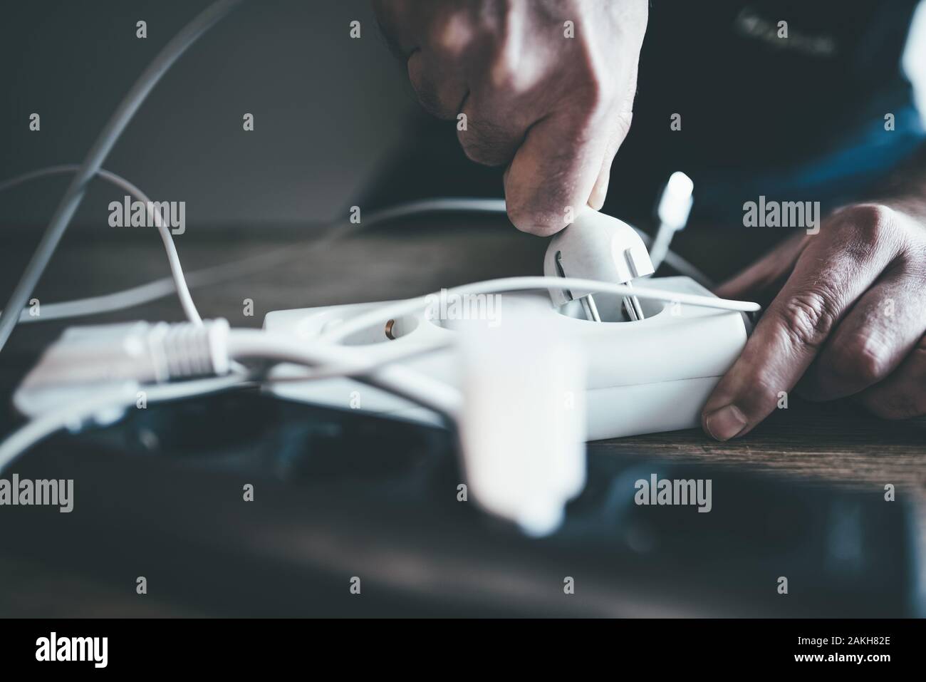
Can u tell how long the empty socket hole @ x=612, y=308 is
Round it.
4 centimeters

